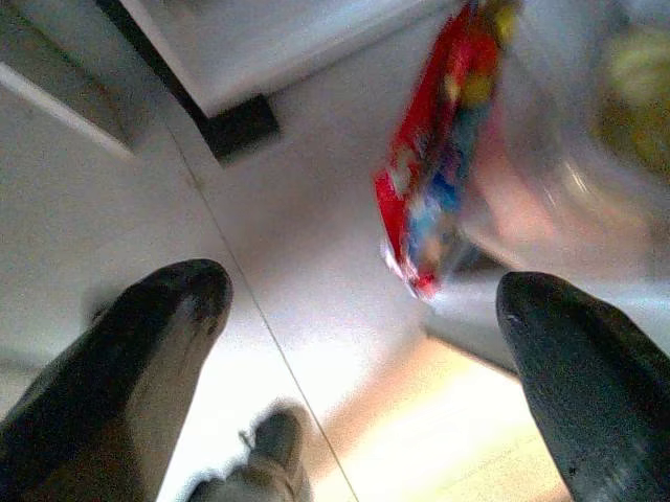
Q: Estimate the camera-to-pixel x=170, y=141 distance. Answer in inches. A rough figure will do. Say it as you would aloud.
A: Twenty-six inches
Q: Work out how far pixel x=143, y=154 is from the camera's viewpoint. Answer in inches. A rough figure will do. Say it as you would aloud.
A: Twenty-six inches
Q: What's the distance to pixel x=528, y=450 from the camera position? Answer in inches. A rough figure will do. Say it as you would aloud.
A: Twenty-five inches
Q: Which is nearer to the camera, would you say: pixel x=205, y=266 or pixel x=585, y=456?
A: Pixel x=585, y=456
